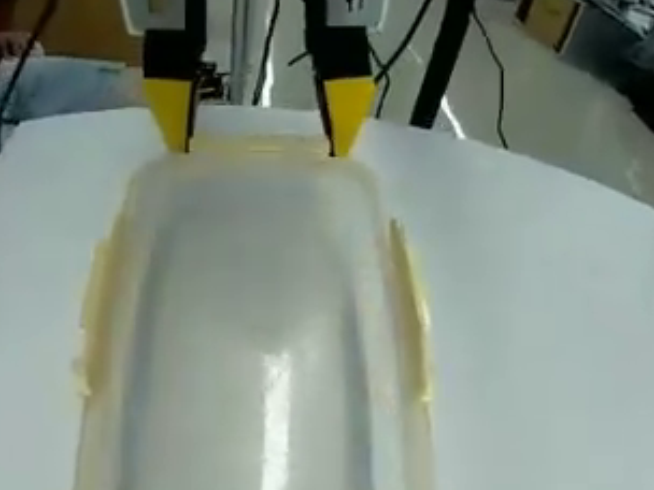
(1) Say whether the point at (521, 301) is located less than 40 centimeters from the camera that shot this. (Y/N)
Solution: Y.
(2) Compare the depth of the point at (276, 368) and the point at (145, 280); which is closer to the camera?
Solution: The point at (276, 368).
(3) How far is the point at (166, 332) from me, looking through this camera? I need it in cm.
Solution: 19.6 centimeters.
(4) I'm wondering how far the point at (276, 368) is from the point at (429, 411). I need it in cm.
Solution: 8.6 centimeters.
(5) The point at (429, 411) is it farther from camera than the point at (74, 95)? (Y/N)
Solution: N.
